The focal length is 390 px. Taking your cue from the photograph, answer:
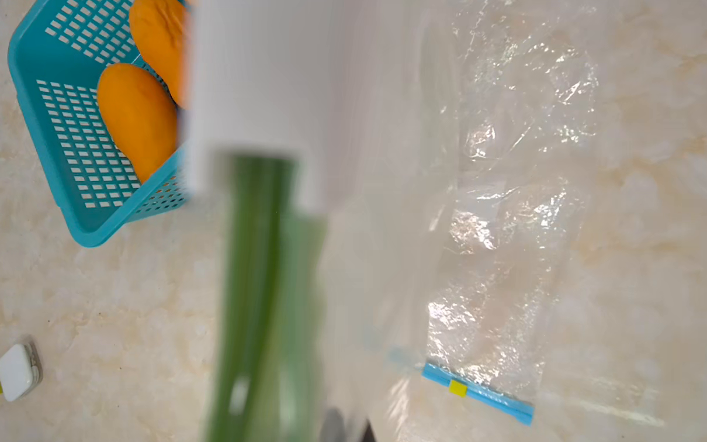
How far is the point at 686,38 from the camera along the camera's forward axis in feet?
0.963

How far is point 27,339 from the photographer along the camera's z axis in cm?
54.6

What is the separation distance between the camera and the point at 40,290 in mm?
542

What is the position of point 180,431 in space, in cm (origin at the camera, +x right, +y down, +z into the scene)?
(-19.6, 22.0, 44.5)

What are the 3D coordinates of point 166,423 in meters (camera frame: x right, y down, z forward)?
(-0.215, 0.216, 0.452)

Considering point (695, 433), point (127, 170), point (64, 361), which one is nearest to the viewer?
point (695, 433)

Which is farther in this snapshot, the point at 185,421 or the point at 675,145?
the point at 185,421

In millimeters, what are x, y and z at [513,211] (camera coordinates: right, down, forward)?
(134, -8, 330)

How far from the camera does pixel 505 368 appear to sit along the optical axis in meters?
0.329

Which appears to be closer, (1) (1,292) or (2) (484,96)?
(2) (484,96)

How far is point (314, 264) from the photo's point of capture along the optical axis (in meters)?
0.082

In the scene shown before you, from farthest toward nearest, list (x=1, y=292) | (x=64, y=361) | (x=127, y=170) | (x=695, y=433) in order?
1. (x=1, y=292)
2. (x=64, y=361)
3. (x=127, y=170)
4. (x=695, y=433)

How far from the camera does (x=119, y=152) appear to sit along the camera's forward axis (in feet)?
1.474

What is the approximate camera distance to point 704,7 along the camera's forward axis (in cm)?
29.1

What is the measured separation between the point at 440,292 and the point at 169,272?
31.5 cm

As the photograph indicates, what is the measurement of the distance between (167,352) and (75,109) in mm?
281

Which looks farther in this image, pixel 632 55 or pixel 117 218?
pixel 117 218

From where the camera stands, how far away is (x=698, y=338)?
284 millimetres

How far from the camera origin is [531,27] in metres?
0.332

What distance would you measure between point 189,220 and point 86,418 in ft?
0.913

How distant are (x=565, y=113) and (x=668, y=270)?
134mm

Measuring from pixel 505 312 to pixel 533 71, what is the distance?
0.626 ft
